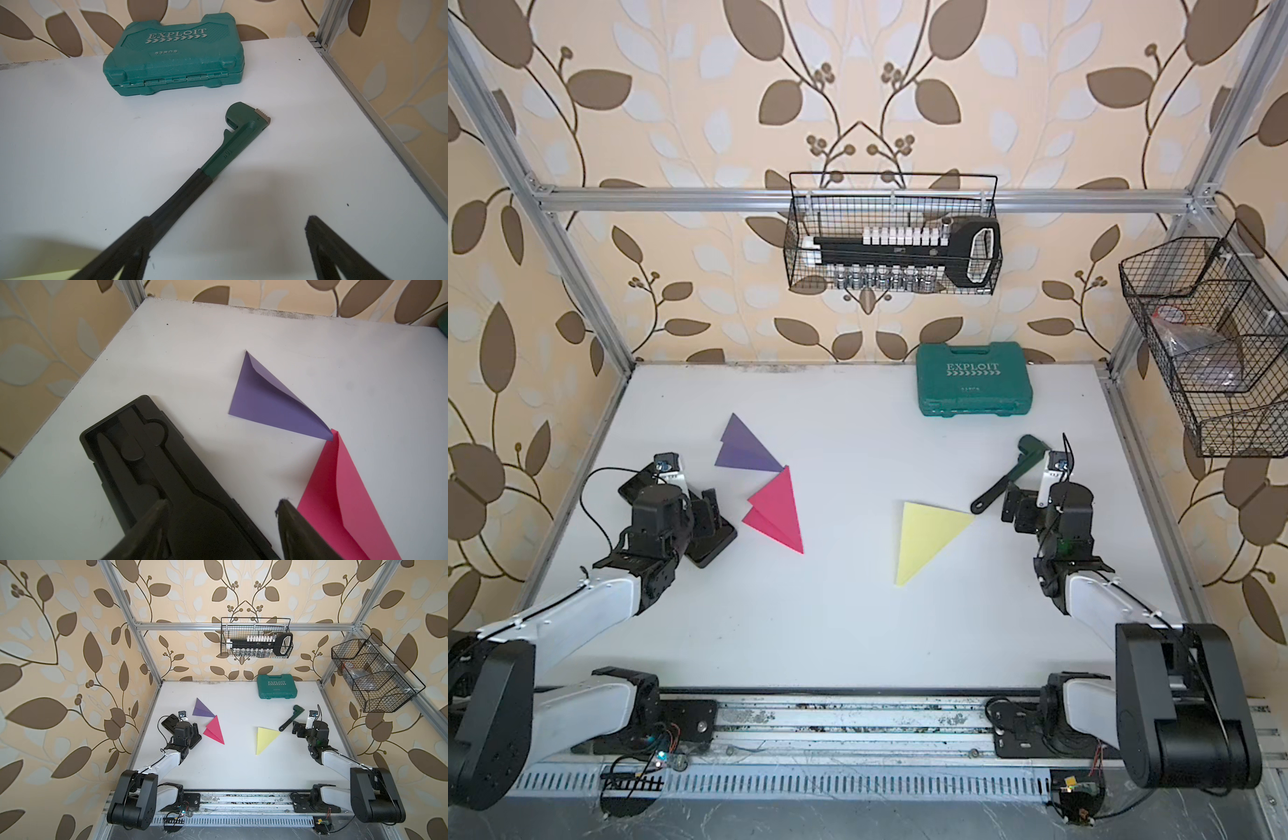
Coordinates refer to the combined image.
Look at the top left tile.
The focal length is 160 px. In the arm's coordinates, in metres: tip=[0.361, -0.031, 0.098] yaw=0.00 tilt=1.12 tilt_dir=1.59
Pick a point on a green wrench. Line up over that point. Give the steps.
Green wrench: pixel (233, 145)
Going straight down, the gripper lands at: (231, 244)
Error right in the image ≈ 0.004 m
Error up in the image ≈ 0.110 m
Image right, in the arm's axes = (cos(yaw), sin(yaw)) = (cos(0.00), sin(0.00)) = (1.000, 0.000)
Image up, in the arm's axes = (-sin(yaw), cos(yaw)) = (0.000, 1.000)
Move = error right · image right + error up · image up = 0.004 · (1.000, 0.000) + 0.110 · (0.000, 1.000) = (0.004, 0.110) m
Goal = tip + move = (0.361, -0.031) + (0.004, 0.110) = (0.365, 0.079) m
Distance to move = √(0.004² + 0.110²) = 0.110 m
Lined up to begin with (within 0.02 m)? 0.110 ≥ 0.02, so no
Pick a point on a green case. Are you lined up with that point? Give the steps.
Green case: pixel (174, 55)
Going straight down, the gripper lands at: (231, 244)
Error right in the image ≈ -0.094 m
Error up in the image ≈ 0.254 m
Image right, in the arm's axes = (cos(yaw), sin(yaw)) = (cos(0.00), sin(0.00)) = (1.000, 0.000)
Image up, in the arm's axes = (-sin(yaw), cos(yaw)) = (0.000, 1.000)
Move = error right · image right + error up · image up = -0.094 · (1.000, 0.000) + 0.254 · (0.000, 1.000) = (-0.094, 0.254) m
Goal = tip + move = (0.361, -0.031) + (-0.094, 0.254) = (0.267, 0.223) m
Distance to move = √((-0.094)² + 0.254²) = 0.271 m
Lined up (within 0.02 m)? 0.271 ≥ 0.02, so no
